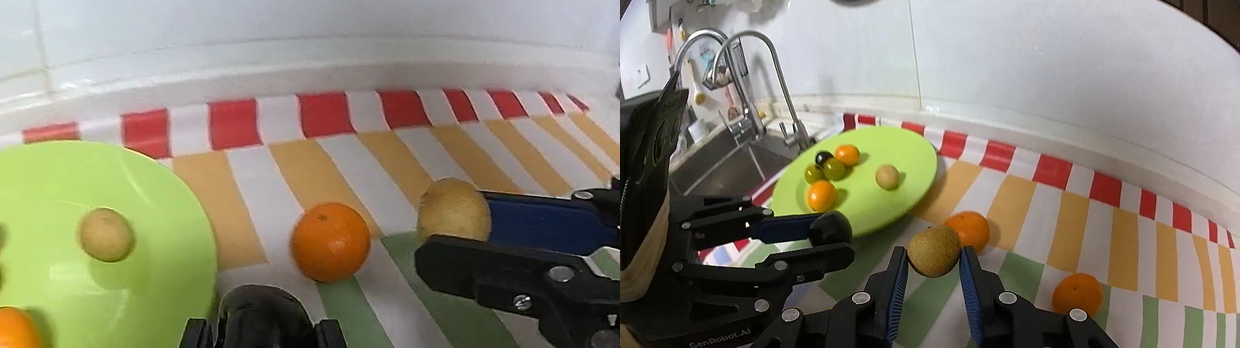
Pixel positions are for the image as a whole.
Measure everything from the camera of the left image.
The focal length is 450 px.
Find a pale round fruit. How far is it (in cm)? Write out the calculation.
Pixel: (104, 234)
Opposite edges: (95, 258), (118, 212)
Size in the image = sqrt((118 - 95)**2 + (258 - 212)**2) = 51 px
True size ~ 2.6 cm
Distance = focal length * true size / size in the image = 450 * 2.6 / 51 = 22.9 cm
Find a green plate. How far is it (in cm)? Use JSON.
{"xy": [121, 176], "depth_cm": 26.2}
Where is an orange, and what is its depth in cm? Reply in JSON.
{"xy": [331, 242], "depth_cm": 21.5}
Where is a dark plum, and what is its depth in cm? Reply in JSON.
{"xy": [262, 344], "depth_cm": 11.0}
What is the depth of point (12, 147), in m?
0.271
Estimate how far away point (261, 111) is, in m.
0.330
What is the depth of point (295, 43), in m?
0.329
